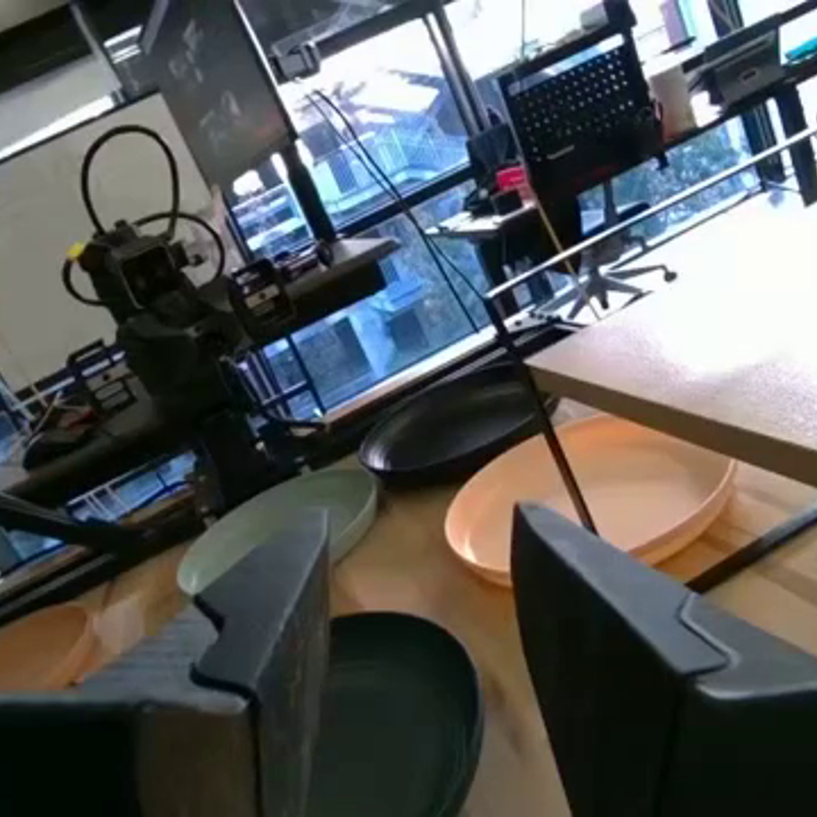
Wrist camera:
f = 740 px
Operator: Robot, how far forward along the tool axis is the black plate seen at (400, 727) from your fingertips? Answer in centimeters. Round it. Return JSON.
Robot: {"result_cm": 19}
